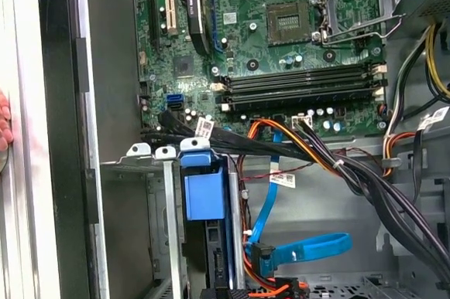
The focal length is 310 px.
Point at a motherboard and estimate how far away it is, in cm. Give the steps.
Location: (232, 61)
Opposite edges: (139, 66), (386, 66)
Apparent size = 386 - 139 = 247 px
Real size ≈ 24.3 cm
Depth = focal length · real size / apparent size = 310 · 24.3 / 247 = 30.5 cm
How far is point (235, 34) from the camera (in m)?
0.316
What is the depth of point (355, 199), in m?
0.319
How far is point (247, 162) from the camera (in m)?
0.327
